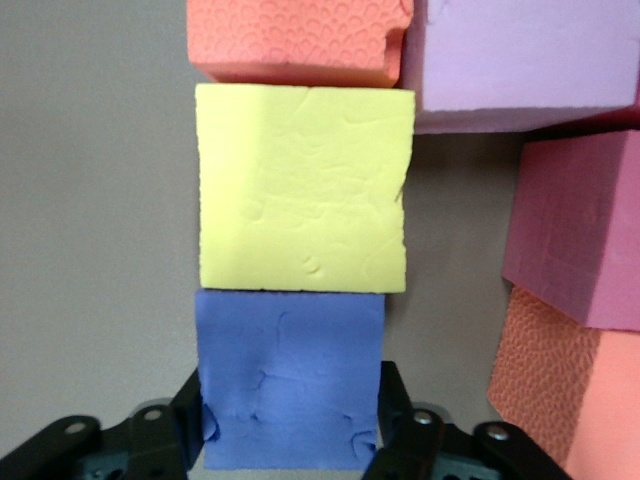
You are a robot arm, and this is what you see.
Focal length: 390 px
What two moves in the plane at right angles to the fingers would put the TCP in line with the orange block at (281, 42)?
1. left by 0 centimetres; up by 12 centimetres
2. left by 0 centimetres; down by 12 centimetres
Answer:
1
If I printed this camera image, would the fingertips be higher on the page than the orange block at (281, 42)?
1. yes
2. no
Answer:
2
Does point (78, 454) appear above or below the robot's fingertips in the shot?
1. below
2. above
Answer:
1
